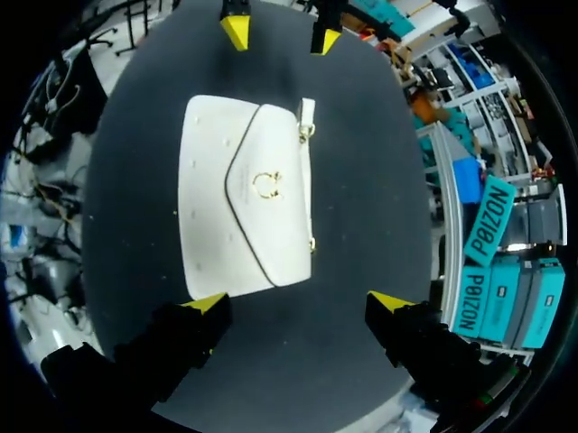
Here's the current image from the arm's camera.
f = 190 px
Question: What distance separates pixel (260, 83) from the bag at pixel (249, 194)?
(1) 20.6 centimeters
(2) 12.3 centimeters
(3) 4.4 centimeters
(4) 7.4 centimeters
Answer: (1) 20.6 centimeters

Question: the depth at pixel (381, 140)?
(1) 34.4 centimeters
(2) 18.2 centimeters
Answer: (1) 34.4 centimeters

Question: Distance from pixel (300, 352) to pixel (237, 251)?
(1) 67.9 centimeters
(2) 19.0 centimeters
(3) 10.1 centimeters
(4) 36.0 centimeters
Answer: (2) 19.0 centimeters

Question: Estimate the real-world distance between pixel (193, 212) and pixel (381, 140).
(1) 78.6 centimeters
(2) 36.7 centimeters
(3) 17.1 centimeters
Answer: (2) 36.7 centimeters

